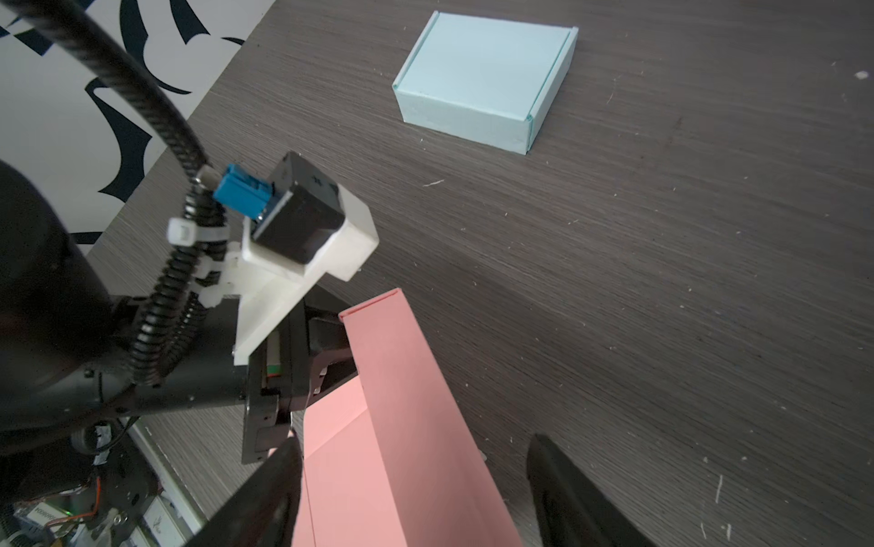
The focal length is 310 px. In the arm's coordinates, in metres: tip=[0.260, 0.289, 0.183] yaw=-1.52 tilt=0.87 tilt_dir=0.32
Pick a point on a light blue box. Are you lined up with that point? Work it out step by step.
Light blue box: pixel (484, 71)
Spot straight below the gripper: (446, 435)
Offset right in the picture ≈ 0.033 m
Offset up in the picture ≈ 0.293 m
Picture right, in the arm's axes = (cos(yaw), sin(yaw)) = (cos(-1.52), sin(-1.52)) = (0.051, -0.999)
Picture up, in the arm's axes = (-sin(yaw), cos(yaw)) = (0.999, 0.051)
Move = offset right × picture right + offset up × picture up = 0.033 × (0.051, -0.999) + 0.293 × (0.999, 0.051) = (0.294, -0.018) m
Goal = tip + move = (0.260, 0.289) + (0.294, -0.018) = (0.554, 0.271) m
Distance to move = √(0.294² + (-0.018)²) = 0.295 m
Lined up (within 0.02 m)? 0.295 ≥ 0.02, so no
